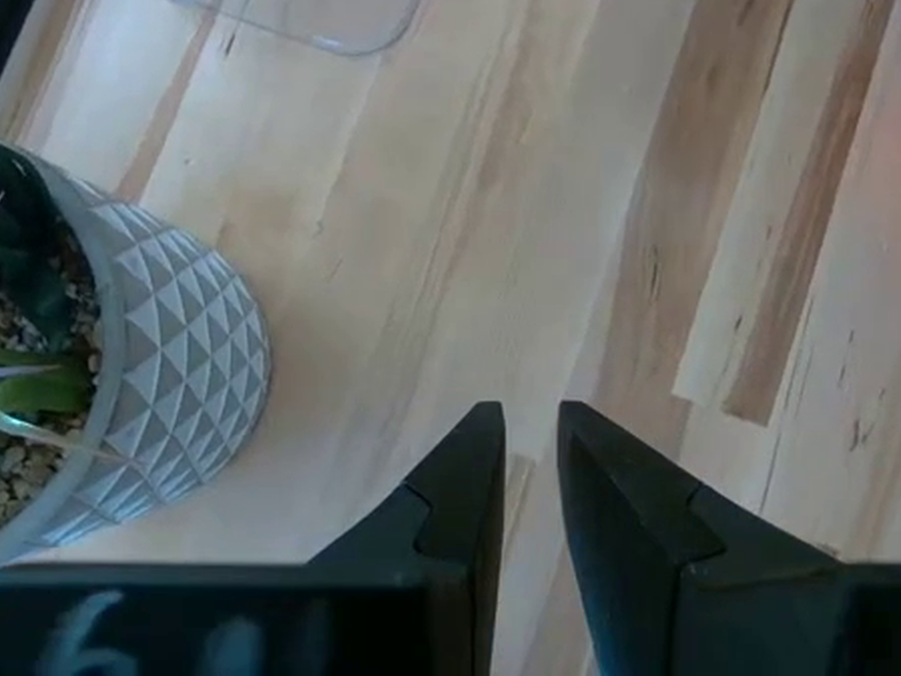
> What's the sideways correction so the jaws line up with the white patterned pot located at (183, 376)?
About 10.6 cm left.
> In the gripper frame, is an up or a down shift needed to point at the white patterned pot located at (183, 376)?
It's down in the gripper's frame.
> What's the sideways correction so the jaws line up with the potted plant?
About 12.4 cm left.
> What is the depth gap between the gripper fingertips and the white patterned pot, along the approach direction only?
Looks like 9.5 cm.
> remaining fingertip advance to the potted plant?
The potted plant: 6.1 cm.
